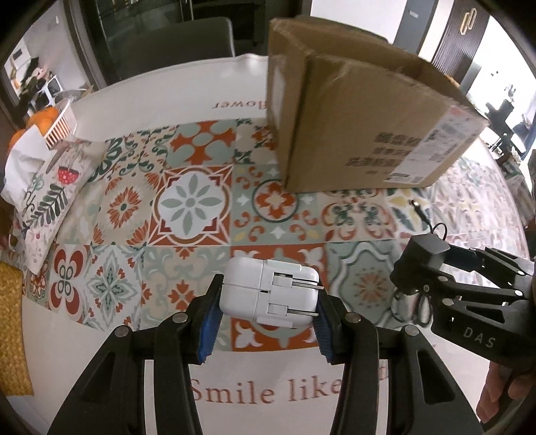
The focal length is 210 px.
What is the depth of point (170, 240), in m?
0.197
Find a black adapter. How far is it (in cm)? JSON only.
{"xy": [424, 258], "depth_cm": 11.8}
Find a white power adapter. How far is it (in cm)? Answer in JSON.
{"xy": [268, 294], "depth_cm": 8.5}
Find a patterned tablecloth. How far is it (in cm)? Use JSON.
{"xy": [188, 201], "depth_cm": 21.5}
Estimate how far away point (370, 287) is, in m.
0.184
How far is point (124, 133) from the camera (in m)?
0.266
